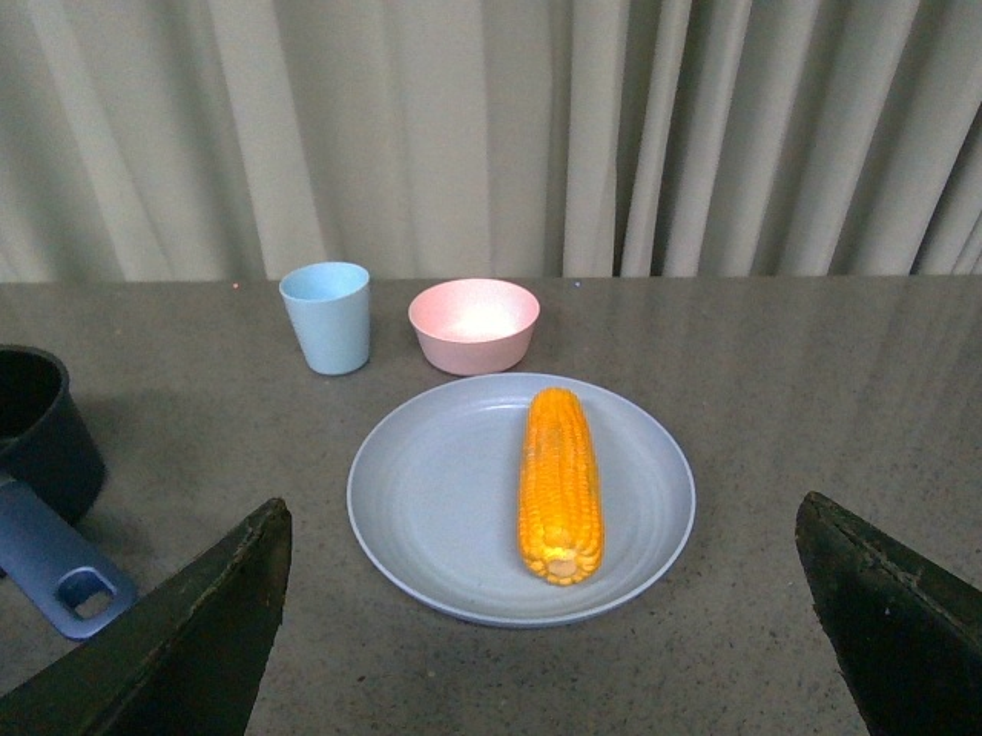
lateral correction for the plate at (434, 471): left
fingertip move to the corn: right: 3 cm, down: 17 cm and forward: 18 cm
forward gap from the fingertips along the tool axis to the plate: 27 cm
